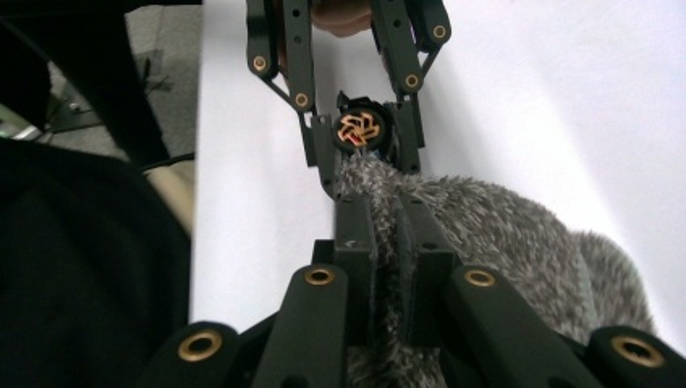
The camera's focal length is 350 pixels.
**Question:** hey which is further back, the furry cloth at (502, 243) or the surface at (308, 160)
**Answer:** The surface at (308, 160)

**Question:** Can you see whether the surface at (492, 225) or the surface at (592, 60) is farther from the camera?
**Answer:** The surface at (592, 60)

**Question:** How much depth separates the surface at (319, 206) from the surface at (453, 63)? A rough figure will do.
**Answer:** 5 cm

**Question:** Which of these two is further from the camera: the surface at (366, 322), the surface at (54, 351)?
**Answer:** The surface at (54, 351)

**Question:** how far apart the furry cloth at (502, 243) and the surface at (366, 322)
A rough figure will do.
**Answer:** 5 cm

